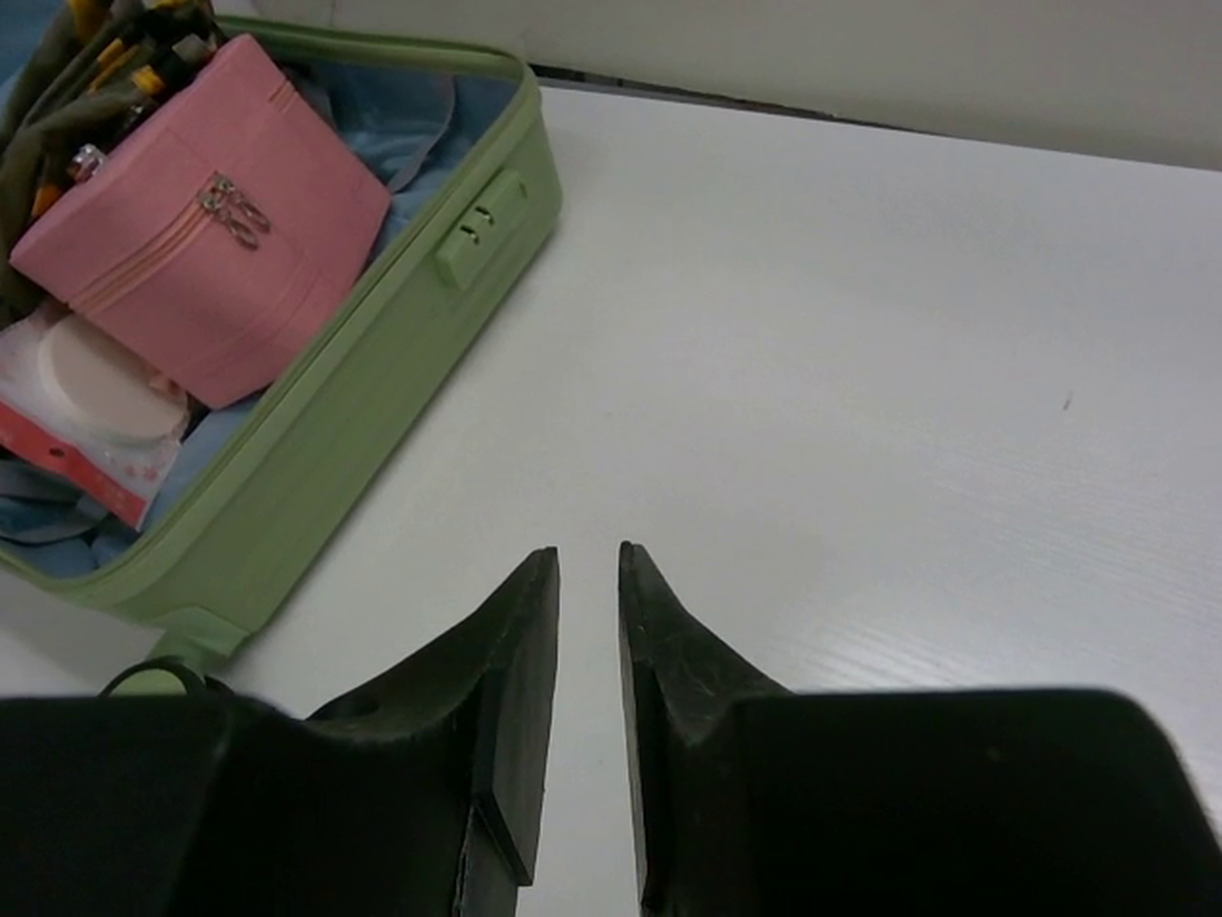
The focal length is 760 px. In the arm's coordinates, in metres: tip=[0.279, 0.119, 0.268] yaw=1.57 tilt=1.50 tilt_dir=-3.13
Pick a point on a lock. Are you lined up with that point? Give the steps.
Lock: at (482, 214)
Where the gripper would land, going straight down: (706, 815)
Error right in the picture ≈ -0.100 m
Error up in the picture ≈ 0.315 m
Picture right, in the arm's axes = (cos(yaw), sin(yaw)) = (cos(1.57), sin(1.57)) = (0.001, 1.000)
Picture up, in the arm's axes = (-sin(yaw), cos(yaw)) = (-1.000, 0.001)
Move = error right * picture right + error up * picture up = -0.100 * (0.001, 1.000) + 0.315 * (-1.000, 0.001) = (-0.315, -0.100) m
New position = tip + move = (0.279, 0.119) + (-0.315, -0.100) = (-0.036, 0.019) m
Distance to move = sqrt((-0.315)^2 + (-0.100)^2) = 0.330 m
Lined up (within 0.02 m)? 0.330 >= 0.02, so no
